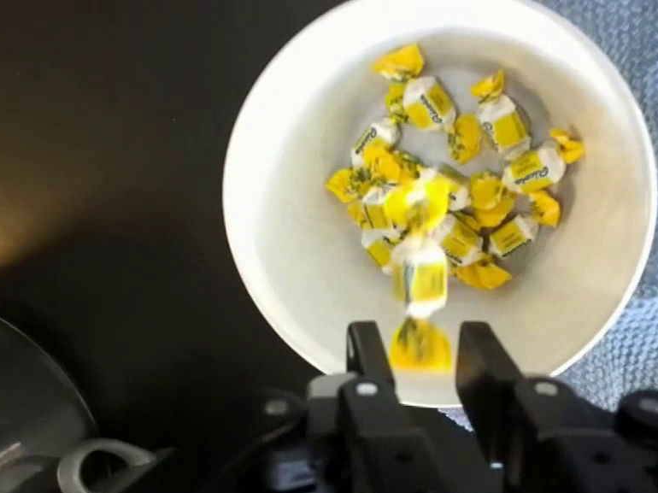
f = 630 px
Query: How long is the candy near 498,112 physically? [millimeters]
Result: 34 mm
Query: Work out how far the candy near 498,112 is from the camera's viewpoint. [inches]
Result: 10.1 in
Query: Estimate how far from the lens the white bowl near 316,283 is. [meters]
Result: 0.292 m
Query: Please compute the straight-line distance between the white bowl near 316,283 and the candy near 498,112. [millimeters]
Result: 107 mm
